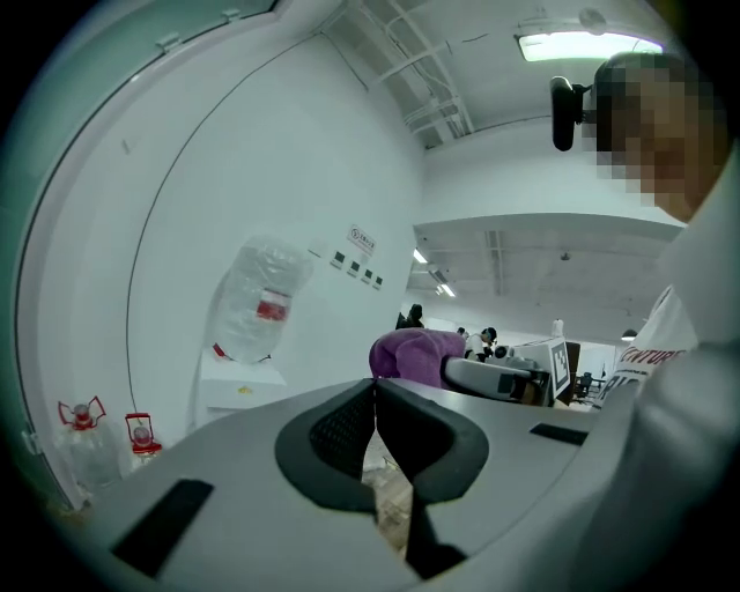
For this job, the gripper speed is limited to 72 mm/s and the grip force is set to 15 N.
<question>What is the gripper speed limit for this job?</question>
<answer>72 mm/s</answer>
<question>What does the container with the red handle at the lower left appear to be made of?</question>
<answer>Clear plastic</answer>
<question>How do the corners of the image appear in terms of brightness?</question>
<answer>Dark, almost black</answer>
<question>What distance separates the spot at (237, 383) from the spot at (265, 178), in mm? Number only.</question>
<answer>815</answer>
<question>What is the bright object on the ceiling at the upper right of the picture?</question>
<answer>A ceiling light</answer>
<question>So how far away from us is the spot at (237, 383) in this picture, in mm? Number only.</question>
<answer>416</answer>
